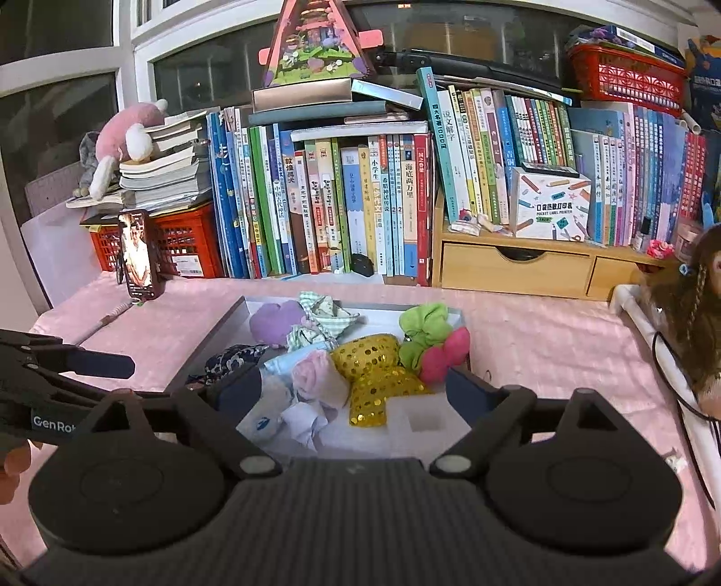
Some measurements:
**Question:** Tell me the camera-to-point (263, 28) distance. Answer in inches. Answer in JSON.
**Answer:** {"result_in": 22.7}

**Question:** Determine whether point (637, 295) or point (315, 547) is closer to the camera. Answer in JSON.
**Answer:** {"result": "point (315, 547)"}

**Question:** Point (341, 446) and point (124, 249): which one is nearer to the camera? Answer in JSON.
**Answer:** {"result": "point (341, 446)"}

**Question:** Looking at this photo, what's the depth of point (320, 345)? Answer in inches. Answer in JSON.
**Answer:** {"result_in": 14.4}

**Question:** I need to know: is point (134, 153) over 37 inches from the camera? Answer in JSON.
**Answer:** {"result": false}

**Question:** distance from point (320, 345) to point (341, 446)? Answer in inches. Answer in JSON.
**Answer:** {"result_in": 4.8}

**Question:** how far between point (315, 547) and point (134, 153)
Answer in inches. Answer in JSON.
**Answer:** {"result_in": 25.6}

